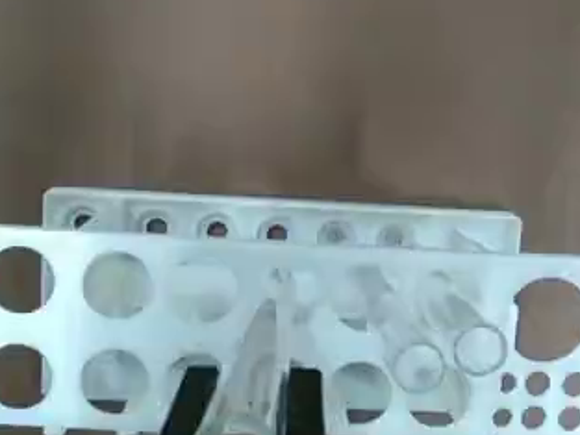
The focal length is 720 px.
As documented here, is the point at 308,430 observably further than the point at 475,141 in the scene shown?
No

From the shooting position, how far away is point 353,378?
0.843 feet

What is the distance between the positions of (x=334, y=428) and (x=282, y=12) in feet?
0.60

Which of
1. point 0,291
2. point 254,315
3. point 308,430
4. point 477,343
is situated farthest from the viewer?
point 0,291

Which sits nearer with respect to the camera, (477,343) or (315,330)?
(477,343)

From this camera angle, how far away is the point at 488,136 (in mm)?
337

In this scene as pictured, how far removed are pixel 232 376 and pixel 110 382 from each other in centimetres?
11.8

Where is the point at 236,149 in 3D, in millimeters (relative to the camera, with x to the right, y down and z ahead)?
(-25, -32, 333)

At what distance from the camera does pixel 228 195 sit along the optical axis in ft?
1.11

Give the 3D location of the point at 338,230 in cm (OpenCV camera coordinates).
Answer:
(2.2, 0.6, 33.8)

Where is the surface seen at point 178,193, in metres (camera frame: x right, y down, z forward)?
(-0.052, -0.011, 0.336)

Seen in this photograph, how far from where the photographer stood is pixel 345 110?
1.090 ft

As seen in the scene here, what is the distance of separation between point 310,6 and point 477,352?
19.0cm

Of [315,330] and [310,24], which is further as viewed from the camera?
[310,24]

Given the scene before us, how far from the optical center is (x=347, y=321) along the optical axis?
0.25 meters

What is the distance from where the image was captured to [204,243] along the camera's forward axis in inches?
9.49

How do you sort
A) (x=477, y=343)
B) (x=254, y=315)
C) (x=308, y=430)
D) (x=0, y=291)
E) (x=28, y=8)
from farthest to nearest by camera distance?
(x=0, y=291) > (x=28, y=8) > (x=254, y=315) > (x=477, y=343) > (x=308, y=430)

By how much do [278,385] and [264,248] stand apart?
0.10m

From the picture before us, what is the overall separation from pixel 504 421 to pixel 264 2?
202 millimetres

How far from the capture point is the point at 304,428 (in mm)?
128

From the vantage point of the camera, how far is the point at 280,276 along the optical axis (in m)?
0.24

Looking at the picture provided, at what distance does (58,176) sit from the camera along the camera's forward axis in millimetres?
332

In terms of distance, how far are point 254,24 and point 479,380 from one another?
0.18m
